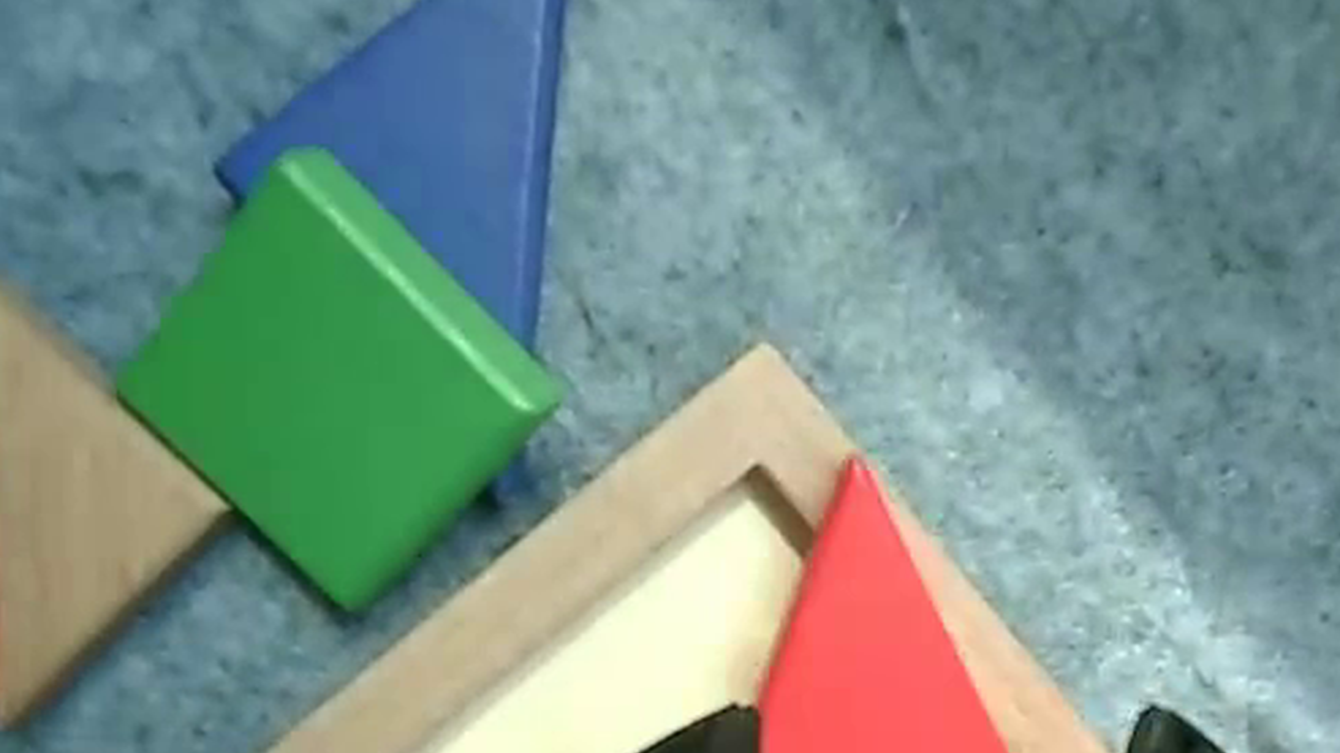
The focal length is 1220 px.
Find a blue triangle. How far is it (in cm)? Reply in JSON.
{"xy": [433, 91], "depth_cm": 13.1}
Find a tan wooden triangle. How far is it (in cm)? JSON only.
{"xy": [69, 501], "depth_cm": 12.9}
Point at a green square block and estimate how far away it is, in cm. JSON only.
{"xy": [341, 379], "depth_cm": 12.4}
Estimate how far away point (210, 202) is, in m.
0.14
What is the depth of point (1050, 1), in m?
0.15
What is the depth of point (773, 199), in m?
0.14
